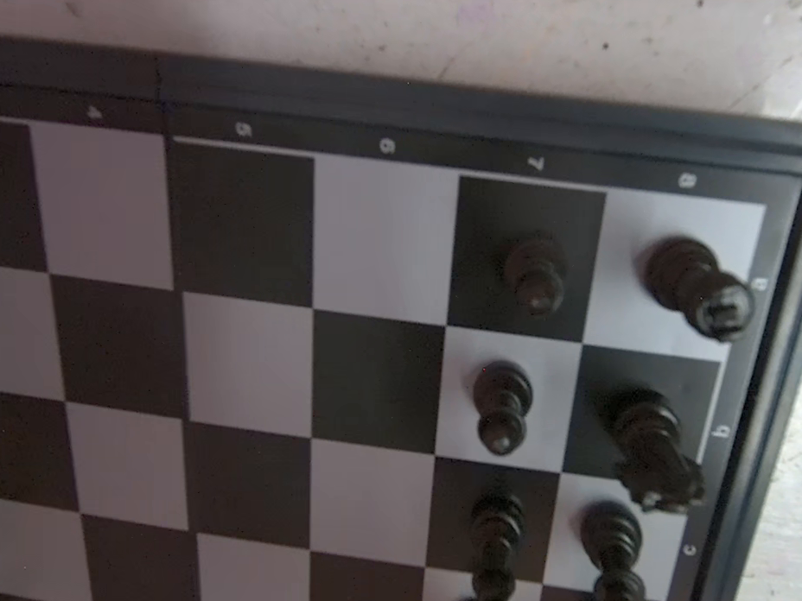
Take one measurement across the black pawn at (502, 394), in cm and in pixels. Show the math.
Actual size ≈ 1.7 cm
Endpoints: (502, 362), (502, 455)
Size in pixels = 455 - 362 = 93 px
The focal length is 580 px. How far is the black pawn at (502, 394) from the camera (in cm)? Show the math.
Depth = focal length × actual size / size in pixels = 580 × 1.7 / 93 = 10.6 cm
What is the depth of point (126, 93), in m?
0.107
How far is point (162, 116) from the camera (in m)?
0.109
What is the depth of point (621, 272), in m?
0.110
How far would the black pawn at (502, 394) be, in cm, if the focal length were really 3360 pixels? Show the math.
Depth = focal length × actual size / size in pixels = 3360 × 1.7 / 93 = 61.4 cm
